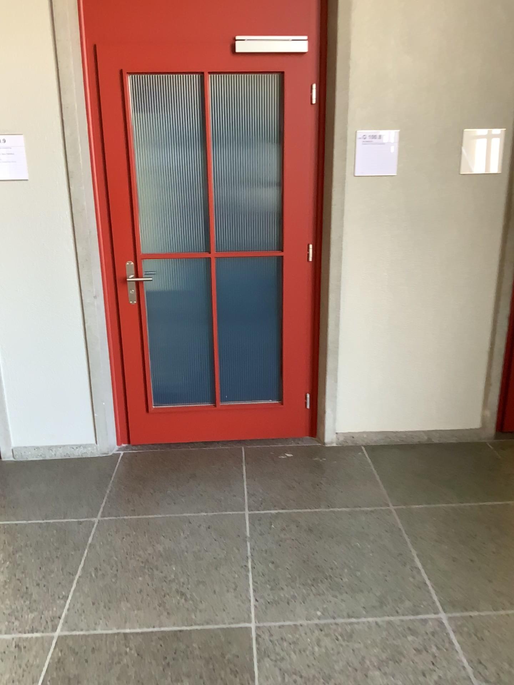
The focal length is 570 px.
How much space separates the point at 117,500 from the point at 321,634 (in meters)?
1.22

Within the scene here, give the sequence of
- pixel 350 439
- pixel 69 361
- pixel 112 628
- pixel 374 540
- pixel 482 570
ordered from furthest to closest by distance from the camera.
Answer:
pixel 350 439, pixel 69 361, pixel 374 540, pixel 482 570, pixel 112 628

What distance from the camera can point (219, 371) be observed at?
10.6 ft

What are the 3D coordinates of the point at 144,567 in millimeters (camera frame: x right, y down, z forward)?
(-451, 941, 2305)

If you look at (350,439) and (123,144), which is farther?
(350,439)

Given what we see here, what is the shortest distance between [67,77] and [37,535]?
6.89 ft

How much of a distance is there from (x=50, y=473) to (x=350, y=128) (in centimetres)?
236

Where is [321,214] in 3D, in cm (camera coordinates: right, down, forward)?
(34, -63, 297)

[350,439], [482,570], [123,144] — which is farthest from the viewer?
[350,439]

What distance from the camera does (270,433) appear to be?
11.0 feet

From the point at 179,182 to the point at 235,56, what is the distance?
0.67 m

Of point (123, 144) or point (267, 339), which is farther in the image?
point (267, 339)

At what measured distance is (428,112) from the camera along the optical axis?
282 centimetres

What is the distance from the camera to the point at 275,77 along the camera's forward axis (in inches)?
110

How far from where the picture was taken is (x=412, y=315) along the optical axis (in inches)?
123

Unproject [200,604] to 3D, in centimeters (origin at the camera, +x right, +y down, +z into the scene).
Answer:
(-20, 100, 211)

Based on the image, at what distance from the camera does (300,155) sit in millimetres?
2910

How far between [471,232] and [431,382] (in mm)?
857

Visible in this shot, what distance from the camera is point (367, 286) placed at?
3.06 metres

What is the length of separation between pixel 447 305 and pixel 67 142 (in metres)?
2.14

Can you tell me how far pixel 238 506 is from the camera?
8.91ft

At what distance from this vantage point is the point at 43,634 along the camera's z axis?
6.49ft

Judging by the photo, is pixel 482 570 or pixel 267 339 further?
pixel 267 339
